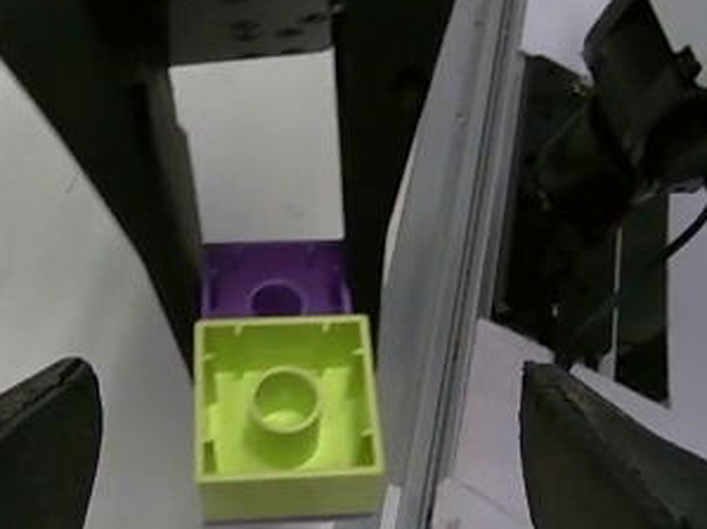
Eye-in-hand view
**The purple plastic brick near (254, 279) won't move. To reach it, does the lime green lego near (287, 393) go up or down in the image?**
up

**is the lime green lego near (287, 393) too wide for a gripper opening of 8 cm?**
nope

